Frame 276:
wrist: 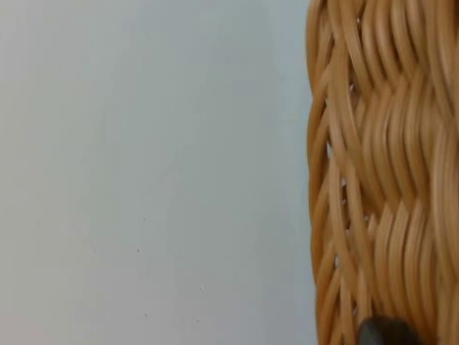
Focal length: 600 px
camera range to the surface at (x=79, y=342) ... 0.272 m
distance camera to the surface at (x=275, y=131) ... 0.351 m
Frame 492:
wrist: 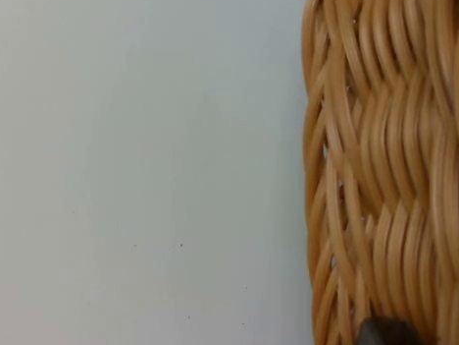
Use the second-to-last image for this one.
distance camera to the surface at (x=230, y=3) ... 0.349 m
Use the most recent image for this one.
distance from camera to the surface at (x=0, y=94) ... 0.229 m
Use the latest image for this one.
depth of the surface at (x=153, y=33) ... 0.267 m
